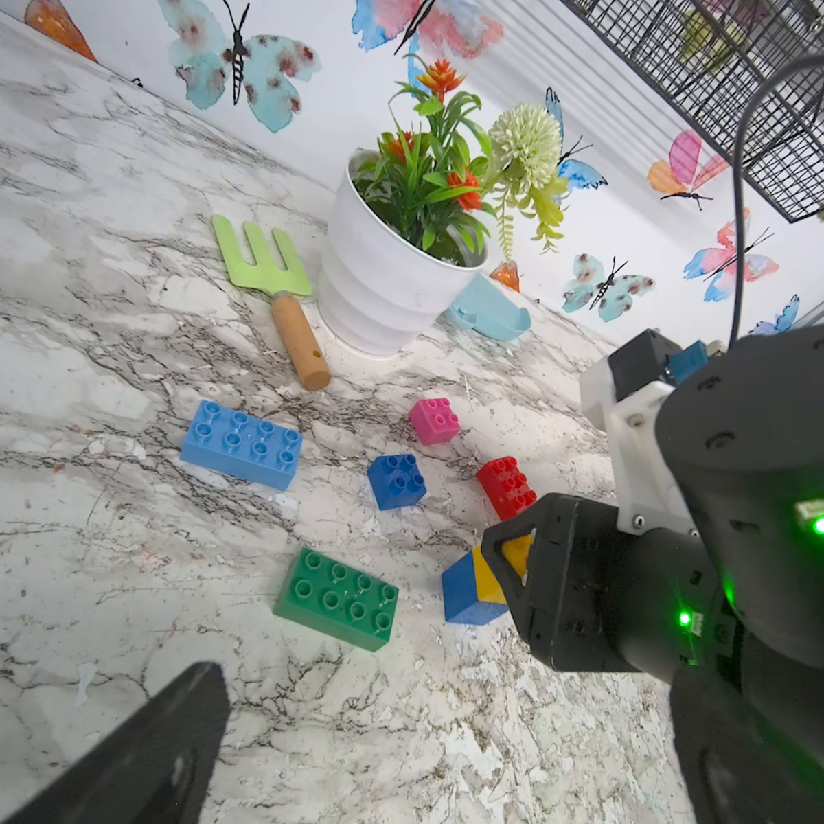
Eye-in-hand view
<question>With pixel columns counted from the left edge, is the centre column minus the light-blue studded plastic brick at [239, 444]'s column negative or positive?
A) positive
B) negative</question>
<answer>A</answer>
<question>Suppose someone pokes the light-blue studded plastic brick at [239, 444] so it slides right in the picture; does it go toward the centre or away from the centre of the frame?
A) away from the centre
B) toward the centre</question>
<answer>B</answer>
